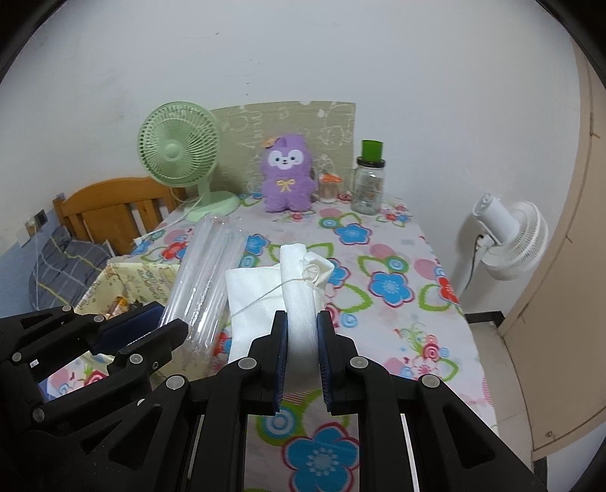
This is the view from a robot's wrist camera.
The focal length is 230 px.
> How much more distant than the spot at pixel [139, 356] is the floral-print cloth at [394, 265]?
33.5 centimetres farther.
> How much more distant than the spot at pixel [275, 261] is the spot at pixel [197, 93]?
8.1 centimetres farther.
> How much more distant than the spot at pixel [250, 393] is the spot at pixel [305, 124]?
51.7 centimetres farther.
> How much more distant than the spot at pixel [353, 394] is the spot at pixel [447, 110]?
42.3 centimetres farther.
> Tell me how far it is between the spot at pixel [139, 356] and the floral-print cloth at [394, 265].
The distance is about 42.3 centimetres.
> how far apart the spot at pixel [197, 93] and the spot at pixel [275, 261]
About 57.7 centimetres, straight-line.
